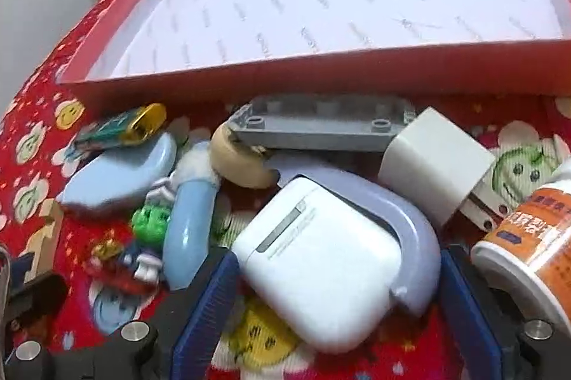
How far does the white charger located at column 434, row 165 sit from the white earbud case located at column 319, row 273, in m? 0.047 metres
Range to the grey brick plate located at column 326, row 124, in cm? 13.7 centimetres
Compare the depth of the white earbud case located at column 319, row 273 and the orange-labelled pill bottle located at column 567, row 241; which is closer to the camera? the orange-labelled pill bottle
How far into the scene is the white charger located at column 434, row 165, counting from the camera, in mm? 116 millimetres
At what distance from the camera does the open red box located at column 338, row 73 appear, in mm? 149 millimetres
